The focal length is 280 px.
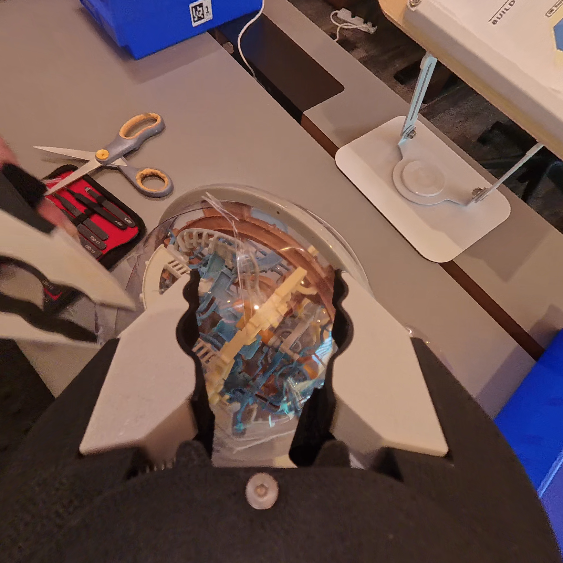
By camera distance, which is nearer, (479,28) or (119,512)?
(119,512)

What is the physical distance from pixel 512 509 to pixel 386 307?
1.032ft

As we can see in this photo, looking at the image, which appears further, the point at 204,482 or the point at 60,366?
the point at 60,366

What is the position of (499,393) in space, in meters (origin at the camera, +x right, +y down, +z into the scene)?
(0.246, 0.130, 0.324)

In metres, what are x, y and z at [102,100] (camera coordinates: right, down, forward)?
(-0.286, -0.283, 0.442)

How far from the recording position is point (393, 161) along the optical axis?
1.442 ft

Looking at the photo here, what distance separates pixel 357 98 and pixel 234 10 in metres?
0.28

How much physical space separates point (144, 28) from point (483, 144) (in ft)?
5.68

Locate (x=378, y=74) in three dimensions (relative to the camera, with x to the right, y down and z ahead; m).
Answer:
(0.550, -1.193, 1.744)

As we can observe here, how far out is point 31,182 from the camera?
0.15 meters

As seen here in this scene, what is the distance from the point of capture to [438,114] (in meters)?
1.65

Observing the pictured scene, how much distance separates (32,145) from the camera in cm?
39.7

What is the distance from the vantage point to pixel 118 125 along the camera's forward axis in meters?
0.43

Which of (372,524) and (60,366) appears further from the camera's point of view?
(60,366)

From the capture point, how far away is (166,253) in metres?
0.17

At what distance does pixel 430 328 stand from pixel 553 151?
19.6 centimetres

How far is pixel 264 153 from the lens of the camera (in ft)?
1.41

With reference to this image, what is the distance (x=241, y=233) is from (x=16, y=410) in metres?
0.30

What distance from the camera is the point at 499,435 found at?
2.50 inches

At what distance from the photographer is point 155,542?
0.04 meters
